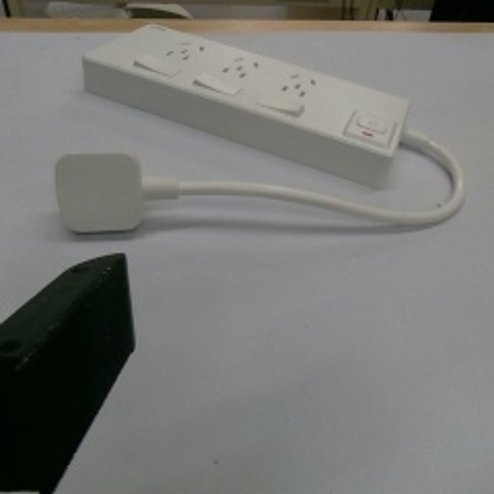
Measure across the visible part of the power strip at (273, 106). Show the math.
Actual span ≈ 21.0 cm
Opposite edges: (94, 51), (396, 145)
Span in the image = √((396 − 94)² + (145 − 51)²) = 316 px
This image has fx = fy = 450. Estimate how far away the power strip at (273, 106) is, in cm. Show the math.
Distance = focal length × actual span ÷ span in the image = 450 × 21.0 ÷ 316 = 29.9 cm
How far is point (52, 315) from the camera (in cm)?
7.2
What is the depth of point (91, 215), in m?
0.204
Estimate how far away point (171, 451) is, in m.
0.145
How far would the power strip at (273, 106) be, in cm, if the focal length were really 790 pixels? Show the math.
Distance = focal length × actual span ÷ span in the image = 790 × 21.0 ÷ 316 = 52.5 cm
